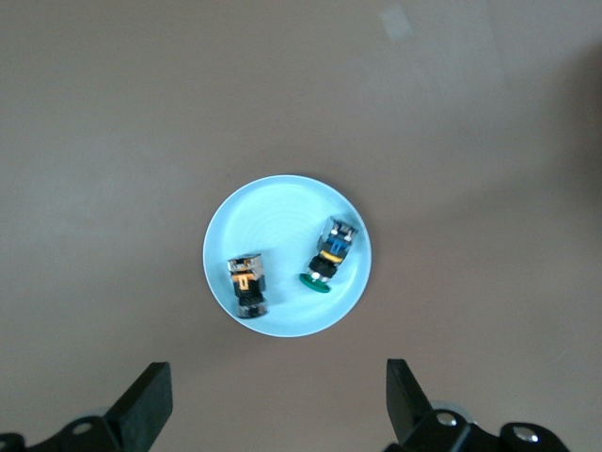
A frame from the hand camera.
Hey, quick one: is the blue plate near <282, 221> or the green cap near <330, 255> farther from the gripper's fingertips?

the blue plate

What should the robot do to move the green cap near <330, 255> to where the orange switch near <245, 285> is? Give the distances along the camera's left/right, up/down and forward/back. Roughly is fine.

left by 0.09 metres / down by 0.03 metres / forward by 0.01 metres

